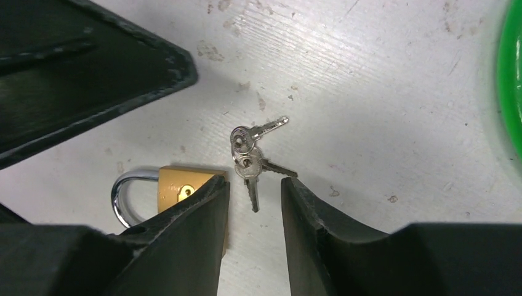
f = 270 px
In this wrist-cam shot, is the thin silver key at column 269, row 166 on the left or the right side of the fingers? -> I'd say right.
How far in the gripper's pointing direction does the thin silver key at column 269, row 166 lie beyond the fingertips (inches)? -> Around 1.2 inches to go.
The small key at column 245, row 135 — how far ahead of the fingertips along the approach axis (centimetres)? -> Looks like 4.7 centimetres.
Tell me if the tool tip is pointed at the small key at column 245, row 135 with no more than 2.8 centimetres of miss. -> Yes
